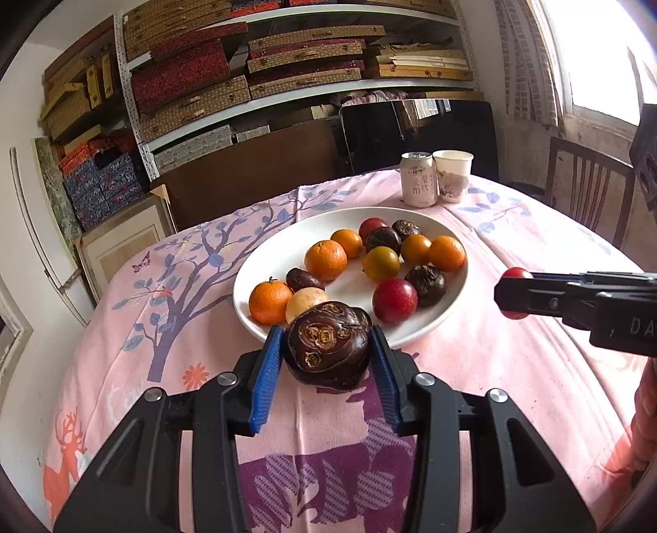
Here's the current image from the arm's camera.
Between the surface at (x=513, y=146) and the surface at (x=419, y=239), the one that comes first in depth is the surface at (x=419, y=239).
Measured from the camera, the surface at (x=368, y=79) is 0.968 meters away.
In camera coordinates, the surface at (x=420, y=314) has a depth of 0.215 meters.
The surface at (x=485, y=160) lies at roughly 1.158 meters from the camera.
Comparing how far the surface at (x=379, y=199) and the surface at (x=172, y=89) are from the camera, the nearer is the surface at (x=379, y=199).
